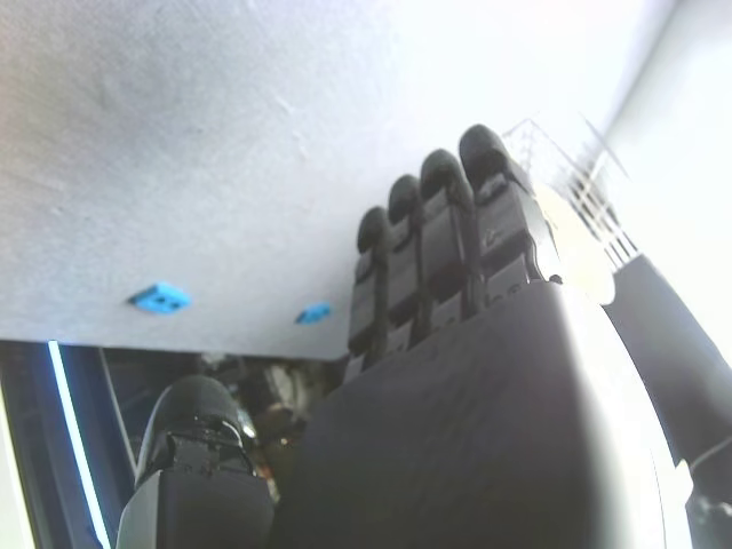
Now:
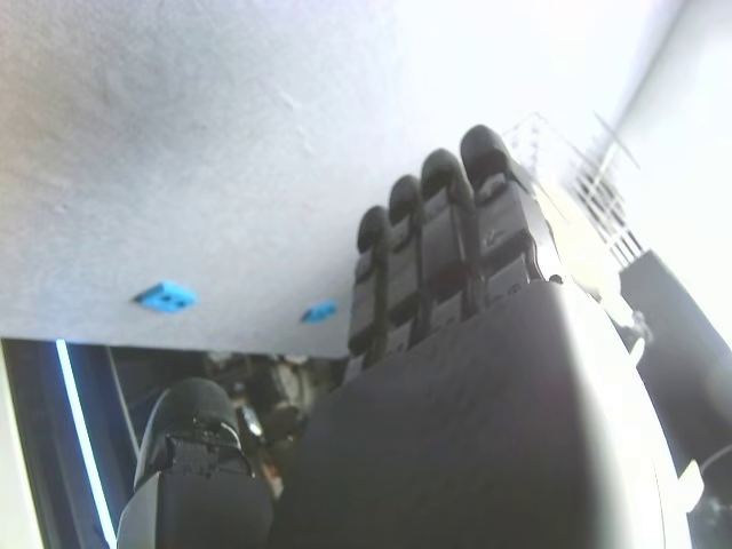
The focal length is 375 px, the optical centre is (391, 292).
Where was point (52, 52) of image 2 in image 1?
[50, 57]
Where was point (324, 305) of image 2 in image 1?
[319, 307]
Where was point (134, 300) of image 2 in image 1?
[128, 301]
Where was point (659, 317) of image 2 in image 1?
[649, 319]
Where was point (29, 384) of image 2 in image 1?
[21, 385]
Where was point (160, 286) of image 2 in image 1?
[155, 288]
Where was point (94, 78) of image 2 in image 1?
[91, 82]
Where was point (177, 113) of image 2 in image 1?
[174, 117]
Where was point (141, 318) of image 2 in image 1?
[135, 320]
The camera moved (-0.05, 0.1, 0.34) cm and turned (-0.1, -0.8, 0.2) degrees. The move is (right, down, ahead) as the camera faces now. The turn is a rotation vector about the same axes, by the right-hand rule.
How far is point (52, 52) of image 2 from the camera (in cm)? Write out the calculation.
Match in image 1: (50, 57)
Lens distortion: too large to triangulate
Estimated depth ≈ 14.2 cm
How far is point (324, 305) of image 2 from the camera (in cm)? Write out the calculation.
Match in image 1: (319, 307)
Lens distortion: small
Corrected for the turn = (319, 307) rotated by (0.1, 0.8, -0.2) degrees = (324, 307)
Disparity in y = 307 − 305 = 2 px, too small to triangulate
Estimated depth ≈ 54.7 cm
